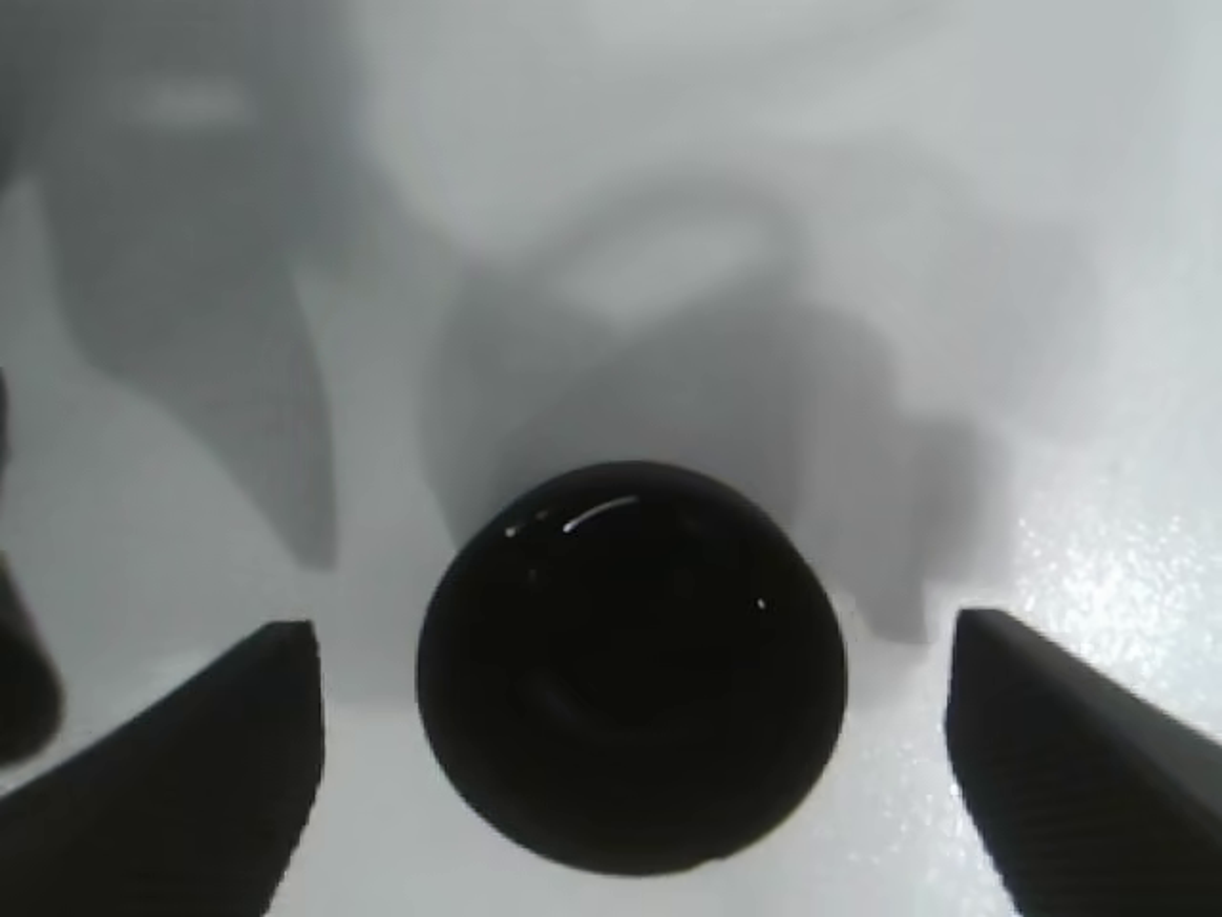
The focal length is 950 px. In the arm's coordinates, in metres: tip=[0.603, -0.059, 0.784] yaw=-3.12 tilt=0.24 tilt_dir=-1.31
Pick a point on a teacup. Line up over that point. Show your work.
Teacup: at (631, 660)
Going straight down, the gripper lands at: (619, 589)
Gap right in the picture ≈ 0.002 m
Gap up in the picture ≈ -0.012 m
Picture right, in the arm's axes = (cos(yaw), sin(yaw)) = (cos(-3.12), sin(-3.12)) = (-1.000, -0.022)
Picture up, in the arm's axes = (-sin(yaw), cos(yaw)) = (0.022, -1.000)
Move = gap right × picture right + gap up × picture up = 0.002 × (-1.000, -0.022) + (-0.012) × (0.022, -1.000) = (-0.002, 0.012) m
New position = tip + move = (0.603, -0.059) + (-0.002, 0.012) = (0.601, -0.047) m
Length of the move = √((-0.002)² + 0.012²) = 0.012 m
Lined up to begin with (within 0.02 m)? 0.012 < 0.02, so yes
